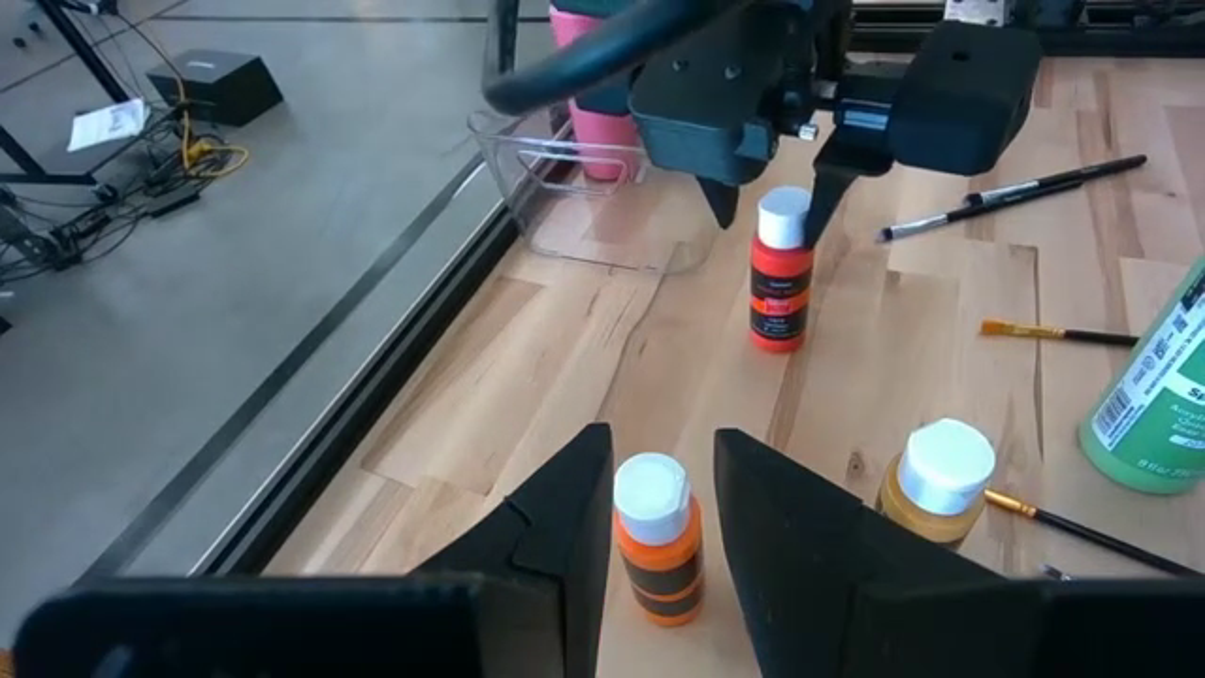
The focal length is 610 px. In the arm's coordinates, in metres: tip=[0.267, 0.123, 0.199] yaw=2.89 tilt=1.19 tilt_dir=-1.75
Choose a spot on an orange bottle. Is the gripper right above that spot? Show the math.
Orange bottle: pixel (656, 537)
Spot straight below the gripper: below the image
Gap right in the image ≈ -0.011 m
Gap up in the image ≈ 0.046 m
Image right, in the arm's axes = (cos(yaw), sin(yaw)) = (cos(2.89), sin(2.89)) = (-0.969, 0.249)
Image up, in the arm's axes = (-sin(yaw), cos(yaw)) = (-0.249, -0.969)
Move = gap right × image right + gap up × image up = -0.011 × (-0.969, 0.249) + 0.046 × (-0.249, -0.969) = (-0.001, -0.047) m
Target = tip + move = (0.267, 0.123) + (-0.001, -0.047) = (0.266, 0.076) m
Distance to move = √((-0.001)² + (-0.047)²) = 0.047 m
Lined up (within 0.02 m)? 0.047 ≥ 0.02, so no
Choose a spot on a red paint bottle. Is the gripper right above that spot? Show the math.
Red paint bottle: pixel (778, 283)
Spot straight below the gripper: below the image
Gap right in the image ≈ 0.062 m
Gap up in the image ≈ 0.194 m
Image right, in the arm's axes = (cos(yaw), sin(yaw)) = (cos(2.89), sin(2.89)) = (-0.969, 0.249)
Image up, in the arm's axes = (-sin(yaw), cos(yaw)) = (-0.249, -0.969)
Move = gap right × image right + gap up × image up = 0.062 × (-0.969, 0.249) + 0.194 × (-0.249, -0.969) = (-0.108, -0.173) m
Target = tip + move = (0.267, 0.123) + (-0.108, -0.173) = (0.159, -0.050) m
Distance to move = √((-0.108)² + (-0.173)²) = 0.204 m
Lined up (within 0.02 m)? 0.204 ≥ 0.02, so no
